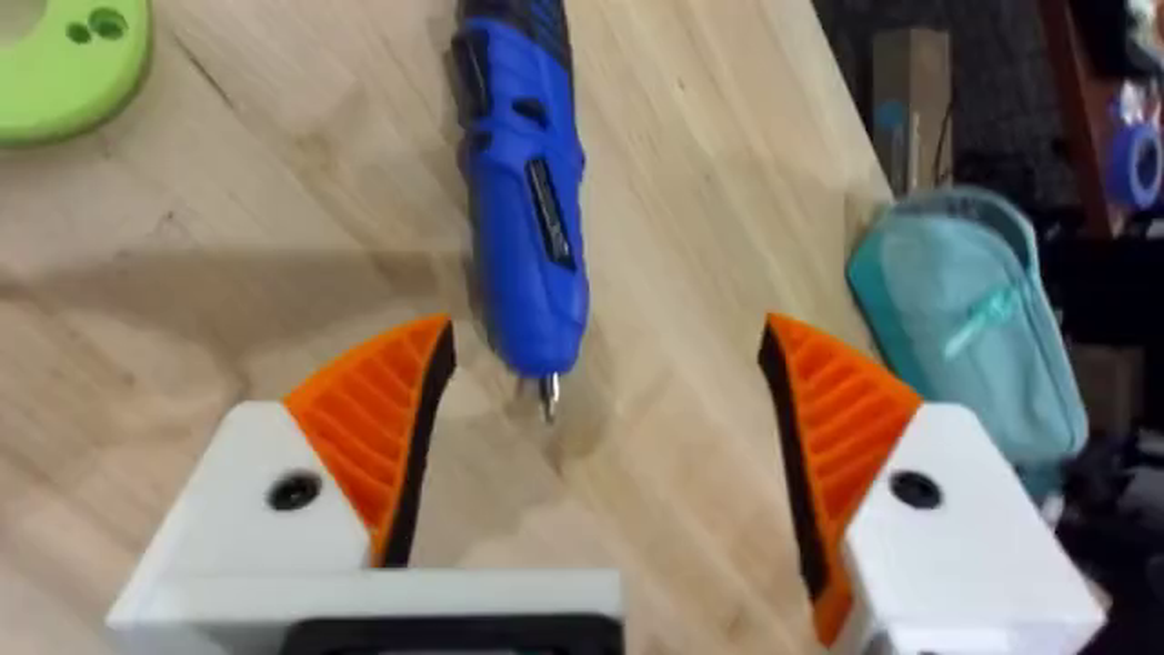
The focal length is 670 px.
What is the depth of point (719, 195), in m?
0.232
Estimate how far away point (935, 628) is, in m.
0.088
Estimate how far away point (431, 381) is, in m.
0.163
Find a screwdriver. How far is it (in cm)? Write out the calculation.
Location: (522, 161)
Edge pixels: (472, 214), (577, 205)
Size in pixels = √((577 − 472)² + (214 − 205)²) = 105 px
Physical size ≈ 2.9 cm
Depth = focal length × physical size / size in pixels = 670 × 2.9 / 105 = 18.5 cm
